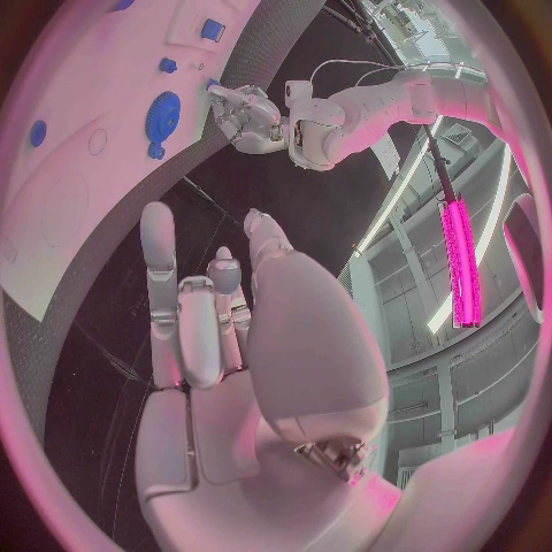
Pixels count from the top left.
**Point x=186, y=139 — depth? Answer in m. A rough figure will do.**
0.24

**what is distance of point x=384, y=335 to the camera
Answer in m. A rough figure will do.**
2.13

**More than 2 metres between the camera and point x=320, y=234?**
No

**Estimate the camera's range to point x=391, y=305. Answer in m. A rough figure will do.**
2.32

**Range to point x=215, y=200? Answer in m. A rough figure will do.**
0.92

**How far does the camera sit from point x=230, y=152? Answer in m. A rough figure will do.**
0.81

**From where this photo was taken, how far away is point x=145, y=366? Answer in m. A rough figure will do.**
0.52

